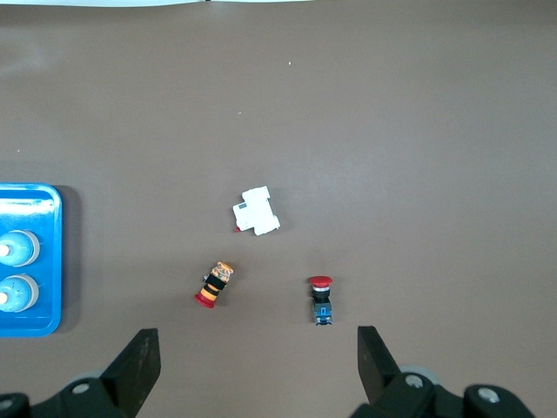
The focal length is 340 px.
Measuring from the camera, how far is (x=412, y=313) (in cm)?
60.5

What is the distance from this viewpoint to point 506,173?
1.985 feet

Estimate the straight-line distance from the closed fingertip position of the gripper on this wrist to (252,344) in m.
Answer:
0.477

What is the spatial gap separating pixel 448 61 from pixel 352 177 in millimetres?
273

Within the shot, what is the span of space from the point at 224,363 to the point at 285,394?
4.89 inches

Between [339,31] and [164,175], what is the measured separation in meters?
0.409

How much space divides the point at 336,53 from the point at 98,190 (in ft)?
1.618

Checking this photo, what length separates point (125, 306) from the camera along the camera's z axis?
602mm

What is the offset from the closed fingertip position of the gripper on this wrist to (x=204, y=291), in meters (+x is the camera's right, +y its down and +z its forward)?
(-0.119, 0.078, 0.410)

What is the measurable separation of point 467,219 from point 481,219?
2.6 cm

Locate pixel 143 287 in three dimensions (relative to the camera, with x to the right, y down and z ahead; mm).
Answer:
(-247, 139, 602)

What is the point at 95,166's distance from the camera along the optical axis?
0.602 metres

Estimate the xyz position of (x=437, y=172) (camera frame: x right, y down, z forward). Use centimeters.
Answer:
(28.3, -6.8, 60.5)

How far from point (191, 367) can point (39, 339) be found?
27.8 cm

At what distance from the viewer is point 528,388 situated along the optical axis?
60.5 centimetres

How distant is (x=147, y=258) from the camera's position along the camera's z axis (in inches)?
23.71

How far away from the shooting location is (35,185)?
56.7 cm

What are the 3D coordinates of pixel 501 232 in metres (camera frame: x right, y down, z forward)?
(0.401, 0.039, 0.605)

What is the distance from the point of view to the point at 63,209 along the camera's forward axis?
60.1cm

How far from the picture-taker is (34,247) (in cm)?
58.2

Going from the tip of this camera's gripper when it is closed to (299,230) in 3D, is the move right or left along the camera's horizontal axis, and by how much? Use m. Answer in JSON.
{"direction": "right", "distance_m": 0.045}

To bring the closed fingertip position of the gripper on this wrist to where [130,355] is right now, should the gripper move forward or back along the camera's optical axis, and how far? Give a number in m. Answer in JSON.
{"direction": "back", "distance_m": 0.041}
